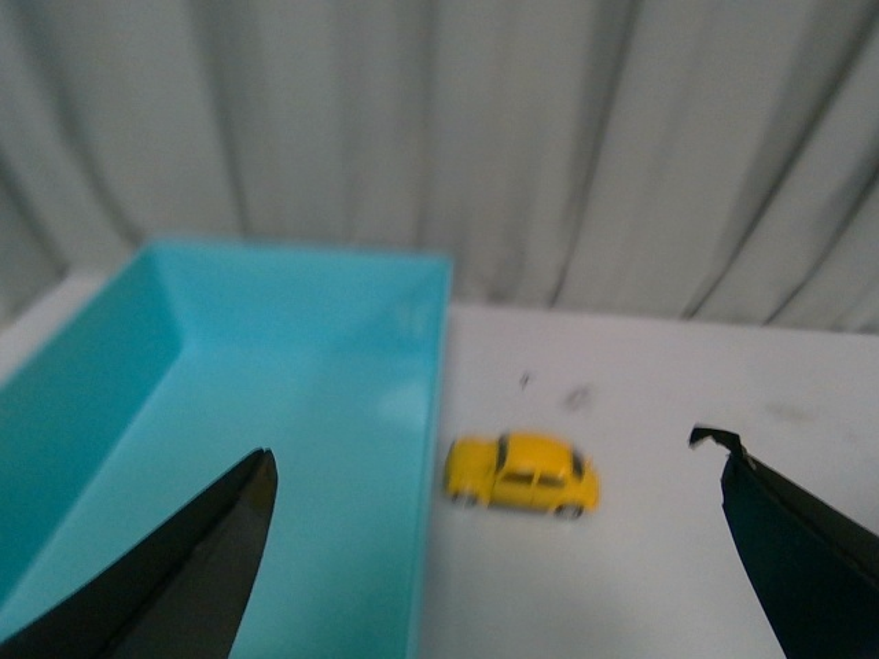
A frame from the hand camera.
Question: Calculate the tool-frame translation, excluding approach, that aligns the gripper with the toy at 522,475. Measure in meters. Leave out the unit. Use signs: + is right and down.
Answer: (0.045, 0.185)

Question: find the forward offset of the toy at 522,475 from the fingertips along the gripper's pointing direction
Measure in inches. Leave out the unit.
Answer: 7.3

